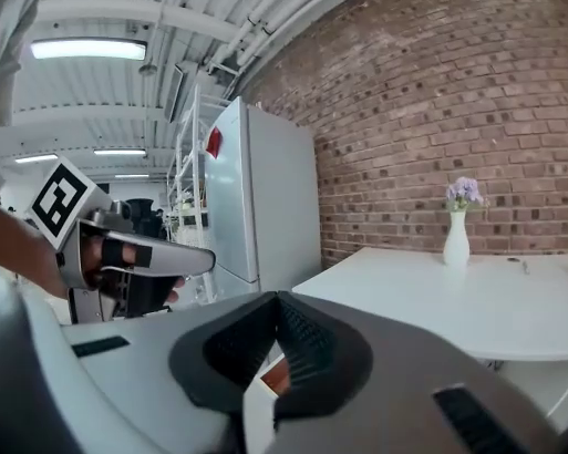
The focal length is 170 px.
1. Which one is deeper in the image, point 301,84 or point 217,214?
Point 301,84
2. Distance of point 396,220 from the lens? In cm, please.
76.7 centimetres
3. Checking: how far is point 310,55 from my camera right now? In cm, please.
91.6 centimetres
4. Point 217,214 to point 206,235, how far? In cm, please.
60.4 centimetres
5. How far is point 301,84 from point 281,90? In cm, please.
24.2 centimetres
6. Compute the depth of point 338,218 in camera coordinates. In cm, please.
102.4 centimetres
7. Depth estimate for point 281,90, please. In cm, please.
119.7 centimetres
